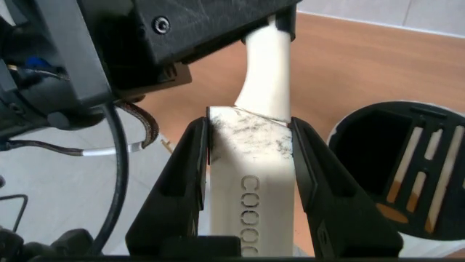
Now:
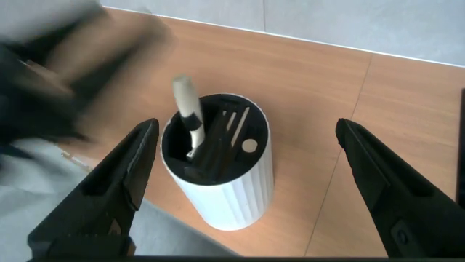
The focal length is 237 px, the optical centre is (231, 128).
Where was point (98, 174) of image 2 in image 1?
on the gripper
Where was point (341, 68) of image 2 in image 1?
out of view
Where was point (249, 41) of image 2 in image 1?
[379, 39]
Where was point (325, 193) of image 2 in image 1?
out of view
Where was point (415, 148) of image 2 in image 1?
out of view
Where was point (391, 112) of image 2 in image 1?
out of view
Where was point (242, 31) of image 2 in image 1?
[367, 27]
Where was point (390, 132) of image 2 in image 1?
out of view
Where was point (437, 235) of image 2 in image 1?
on the gripper
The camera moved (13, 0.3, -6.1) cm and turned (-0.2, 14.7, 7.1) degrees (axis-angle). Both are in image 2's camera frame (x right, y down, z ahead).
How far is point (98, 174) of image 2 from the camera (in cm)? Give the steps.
Same point in image 1: it moves with the camera, so can't triangulate
Depth ≈ 8.2 cm
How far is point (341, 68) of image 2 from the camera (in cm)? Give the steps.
Same point in image 1: out of view, so can't triangulate
Depth ≈ 60.3 cm
